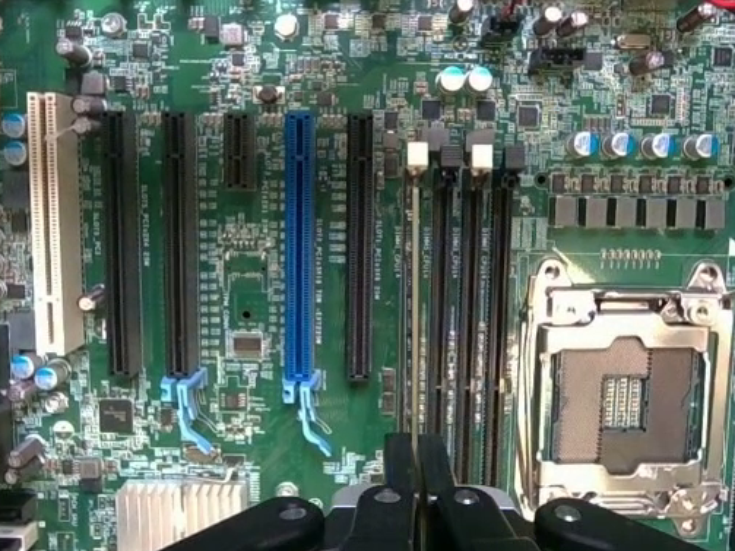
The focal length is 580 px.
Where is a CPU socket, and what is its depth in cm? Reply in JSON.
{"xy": [624, 367], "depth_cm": 20.6}
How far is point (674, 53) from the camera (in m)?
0.199
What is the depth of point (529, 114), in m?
0.200
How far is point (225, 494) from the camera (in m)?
0.208
